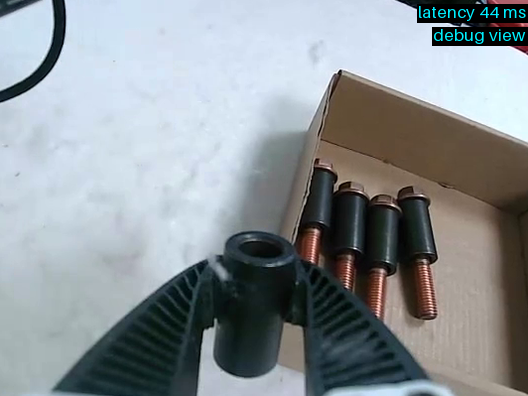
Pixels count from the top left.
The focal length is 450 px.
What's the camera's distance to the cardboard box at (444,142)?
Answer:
About 0.256 m
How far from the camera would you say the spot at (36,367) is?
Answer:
About 0.175 m
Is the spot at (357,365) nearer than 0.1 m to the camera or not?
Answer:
Yes
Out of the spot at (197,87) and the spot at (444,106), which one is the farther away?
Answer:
The spot at (444,106)
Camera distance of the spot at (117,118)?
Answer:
About 0.253 m
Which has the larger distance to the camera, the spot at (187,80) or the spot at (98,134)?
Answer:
The spot at (187,80)
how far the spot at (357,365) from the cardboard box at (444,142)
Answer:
About 0.201 m
